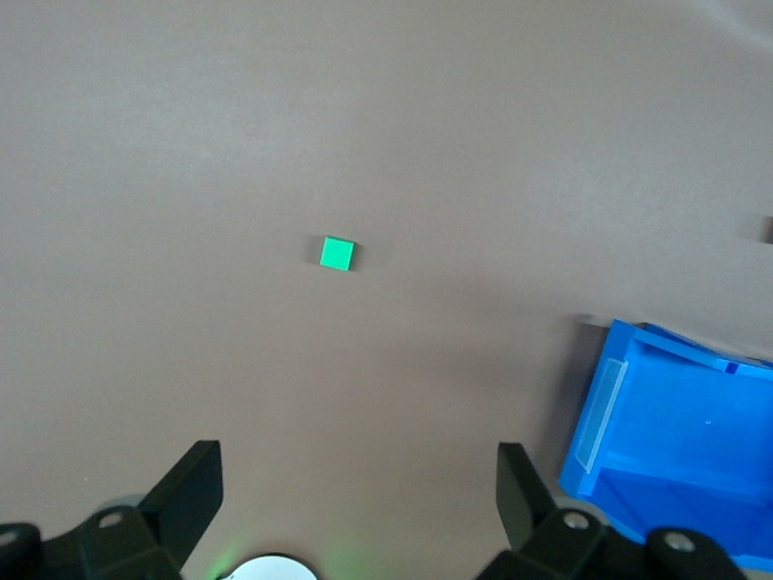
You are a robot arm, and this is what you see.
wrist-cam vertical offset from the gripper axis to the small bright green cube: up by 8 cm
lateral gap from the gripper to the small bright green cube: left by 6 cm
